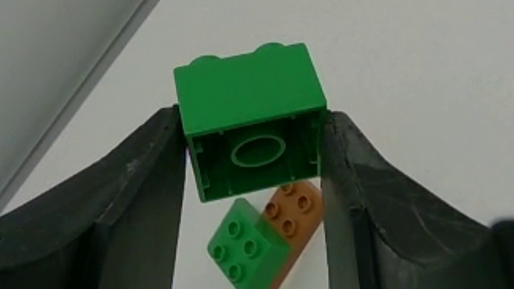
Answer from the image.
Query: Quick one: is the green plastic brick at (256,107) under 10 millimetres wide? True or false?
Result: False.
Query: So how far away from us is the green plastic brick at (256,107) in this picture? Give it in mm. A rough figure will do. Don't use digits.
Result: One hundred thirty-one millimetres.
